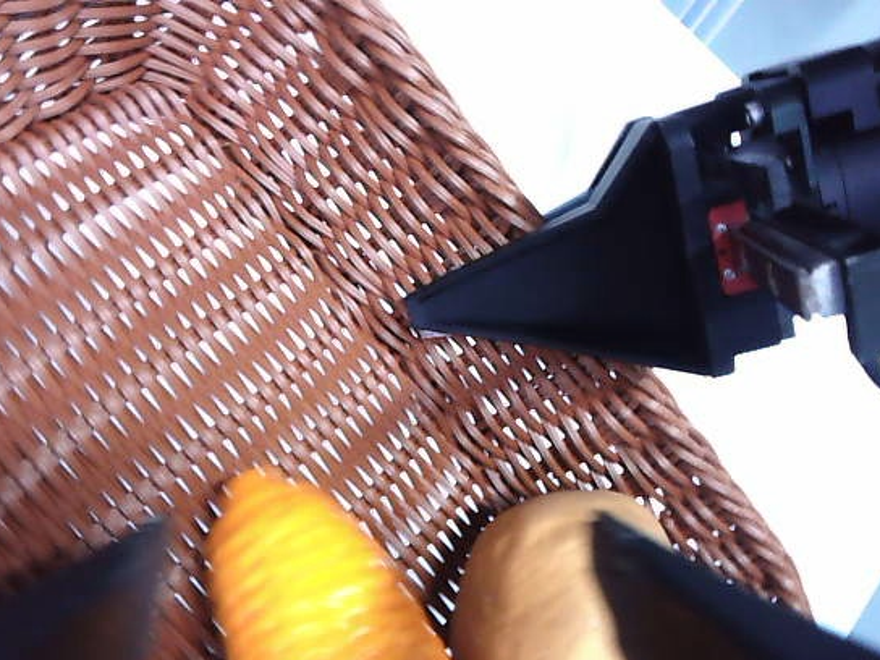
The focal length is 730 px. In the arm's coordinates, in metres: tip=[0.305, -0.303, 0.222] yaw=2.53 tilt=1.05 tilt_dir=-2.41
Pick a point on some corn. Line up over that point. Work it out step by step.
Corn: at (338, 633)
Spot straight below the gripper: (296, 632)
Gap right in the image ≈ 0.010 m
Gap up in the image ≈ 0.000 m
Image right, in the arm's axes = (cos(yaw), sin(yaw)) = (cos(2.53), sin(2.53)) = (-0.819, 0.574)
Image up, in the arm's axes = (-sin(yaw), cos(yaw)) = (-0.574, -0.819)
Move = gap right × image right + gap up × image up = 0.010 × (-0.819, 0.574) + 0.000 × (-0.574, -0.819) = (-0.008, 0.006) m
New position = tip + move = (0.305, -0.303) + (-0.008, 0.006) = (0.297, -0.297) m
Distance to move = √((-0.008)² + 0.006²) = 0.010 m
Lined up to begin with (within 0.02 m)? 0.010 < 0.02, so yes
